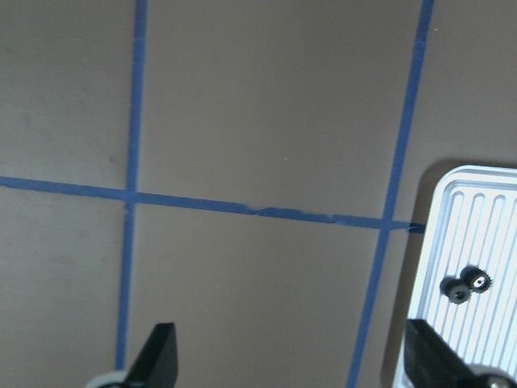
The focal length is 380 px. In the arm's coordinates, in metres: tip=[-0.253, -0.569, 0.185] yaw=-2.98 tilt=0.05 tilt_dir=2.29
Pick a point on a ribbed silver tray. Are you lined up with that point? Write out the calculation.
Ribbed silver tray: at (471, 229)
Spot straight below the gripper: (267, 223)
Error right in the image ≈ 0.197 m
Error up in the image ≈ -0.013 m
Image right, in the arm's axes = (cos(yaw), sin(yaw)) = (cos(-2.98), sin(-2.98)) = (-0.987, -0.161)
Image up, in the arm's axes = (-sin(yaw), cos(yaw)) = (0.161, -0.987)
Move = error right × image right + error up × image up = 0.197 × (-0.987, -0.161) + (-0.013) × (0.161, -0.987) = (-0.197, -0.019) m
Target = tip + move = (-0.253, -0.569) + (-0.197, -0.019) = (-0.450, -0.588) m
Distance to move = √((-0.197)² + (-0.019)²) = 0.198 m
Lined up (within 0.02 m)? 0.198 ≥ 0.02, so no
